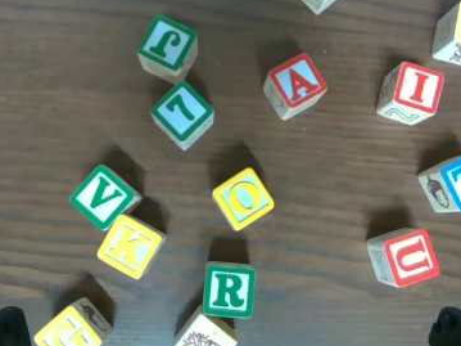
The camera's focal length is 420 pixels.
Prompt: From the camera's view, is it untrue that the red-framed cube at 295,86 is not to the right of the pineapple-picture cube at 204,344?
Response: Yes.

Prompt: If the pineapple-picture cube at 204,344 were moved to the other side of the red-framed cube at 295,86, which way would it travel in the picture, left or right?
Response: Right.

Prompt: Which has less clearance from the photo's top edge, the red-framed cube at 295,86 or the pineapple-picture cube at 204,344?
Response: The red-framed cube.

